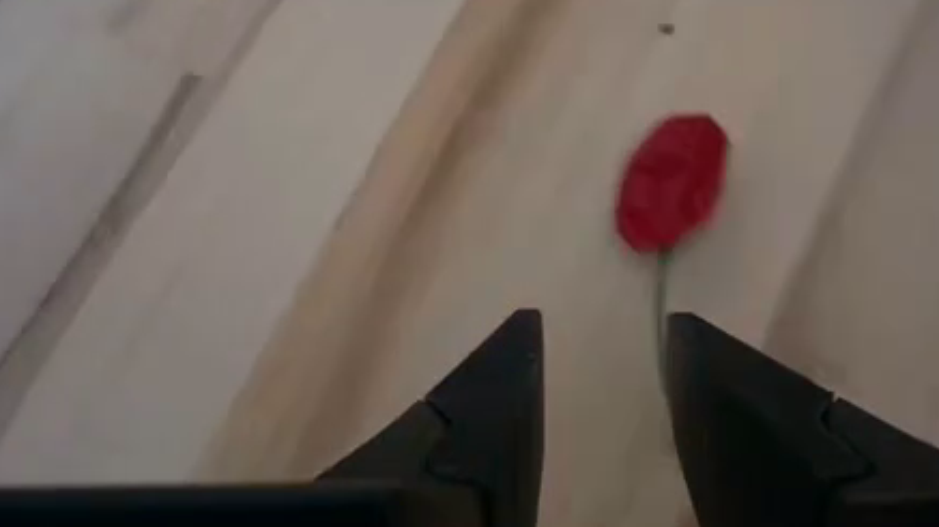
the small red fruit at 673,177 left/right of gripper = Right
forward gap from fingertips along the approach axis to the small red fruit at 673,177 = 0.046 metres
